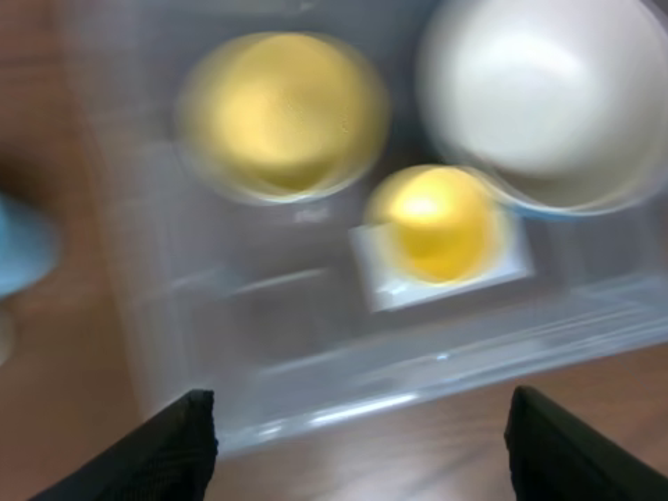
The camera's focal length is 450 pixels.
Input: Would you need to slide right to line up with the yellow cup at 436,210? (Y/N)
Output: Y
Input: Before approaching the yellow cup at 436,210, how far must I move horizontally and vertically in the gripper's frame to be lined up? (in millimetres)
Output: right by 66 millimetres and down by 54 millimetres
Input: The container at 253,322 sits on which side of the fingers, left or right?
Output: left
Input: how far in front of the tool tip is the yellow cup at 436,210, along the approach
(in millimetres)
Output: roughly 259 millimetres
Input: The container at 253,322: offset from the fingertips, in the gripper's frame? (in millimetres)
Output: left by 80 millimetres, down by 145 millimetres and forward by 239 millimetres
